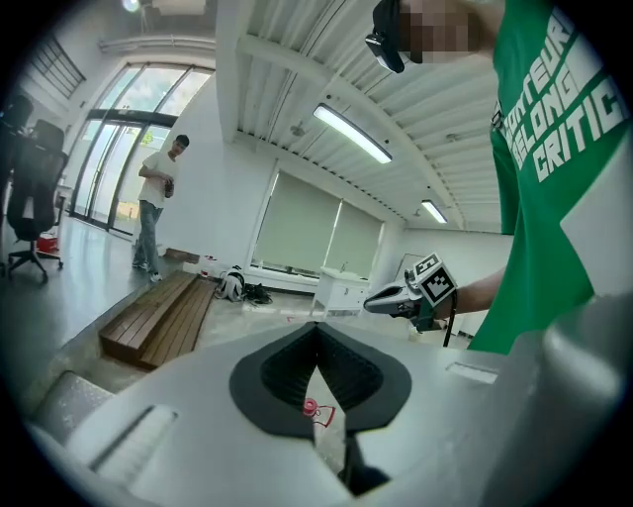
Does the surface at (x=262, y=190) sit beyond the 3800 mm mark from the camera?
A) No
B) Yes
A
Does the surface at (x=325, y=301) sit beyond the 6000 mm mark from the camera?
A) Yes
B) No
B
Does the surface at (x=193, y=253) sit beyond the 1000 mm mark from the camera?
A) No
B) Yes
B
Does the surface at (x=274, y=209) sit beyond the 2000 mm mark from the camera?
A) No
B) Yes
B
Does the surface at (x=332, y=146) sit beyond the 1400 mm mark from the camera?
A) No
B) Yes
B
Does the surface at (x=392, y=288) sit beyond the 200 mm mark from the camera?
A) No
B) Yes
B
